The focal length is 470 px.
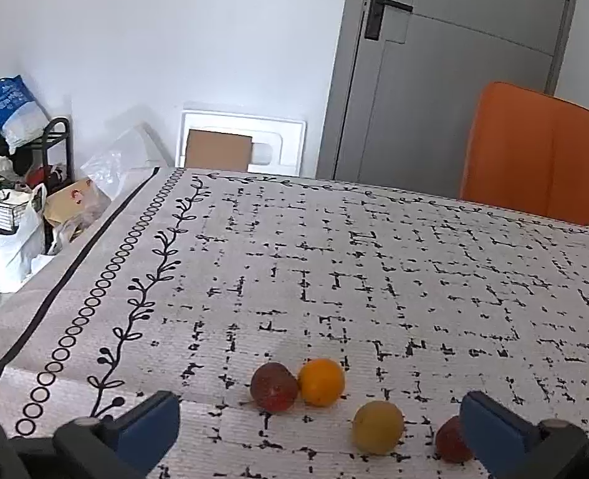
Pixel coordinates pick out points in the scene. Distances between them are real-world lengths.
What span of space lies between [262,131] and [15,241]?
97.2 centimetres

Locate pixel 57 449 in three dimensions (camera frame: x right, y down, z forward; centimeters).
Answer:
(-5.0, 4.2, 8.0)

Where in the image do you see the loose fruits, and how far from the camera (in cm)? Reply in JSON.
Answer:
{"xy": [319, 383], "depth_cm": 22.8}

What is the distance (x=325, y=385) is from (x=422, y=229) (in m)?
0.269

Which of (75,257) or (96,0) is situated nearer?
(75,257)

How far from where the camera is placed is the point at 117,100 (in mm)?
1666

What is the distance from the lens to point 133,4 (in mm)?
1504

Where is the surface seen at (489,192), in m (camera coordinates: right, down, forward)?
(0.323, -0.084, 0.725)

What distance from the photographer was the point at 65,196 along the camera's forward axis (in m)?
1.550

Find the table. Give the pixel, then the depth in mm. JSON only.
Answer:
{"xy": [389, 257], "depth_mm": 392}

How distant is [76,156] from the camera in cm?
175.7

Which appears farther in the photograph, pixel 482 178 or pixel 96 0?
pixel 96 0

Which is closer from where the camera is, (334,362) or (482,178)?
(334,362)

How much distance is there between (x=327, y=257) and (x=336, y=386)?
0.519 feet

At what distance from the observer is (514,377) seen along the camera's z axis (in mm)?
269

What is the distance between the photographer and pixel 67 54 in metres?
1.572

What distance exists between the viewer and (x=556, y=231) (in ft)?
1.721

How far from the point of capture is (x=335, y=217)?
45.2 cm

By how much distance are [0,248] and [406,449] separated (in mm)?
1582
